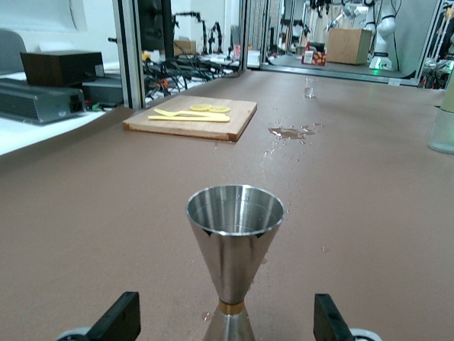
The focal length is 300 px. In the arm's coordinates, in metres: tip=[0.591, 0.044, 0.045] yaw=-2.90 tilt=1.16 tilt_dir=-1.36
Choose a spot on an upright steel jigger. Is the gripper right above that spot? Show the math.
Upright steel jigger: pixel (233, 267)
Going straight down, the gripper lands at: (228, 306)
Offset right in the image ≈ 0.002 m
Offset up in the image ≈ -0.013 m (as if seen from straight overhead; perspective puts the point's pixel above the landing spot)
Image right, in the arm's axes = (cos(yaw), sin(yaw)) = (cos(-2.90), sin(-2.90)) = (-0.971, -0.239)
Image up, in the arm's axes = (-sin(yaw), cos(yaw)) = (0.239, -0.971)
Move = offset right × image right + offset up × image up = 0.002 × (-0.971, -0.239) + (-0.013) × (0.239, -0.971) = (-0.005, 0.012) m
Goal = tip + move = (0.591, 0.044) + (-0.005, 0.012) = (0.586, 0.056) m
Distance to move = √((-0.005)² + 0.012²) = 0.013 m
Lined up (within 0.02 m)? 0.013 < 0.02, so yes
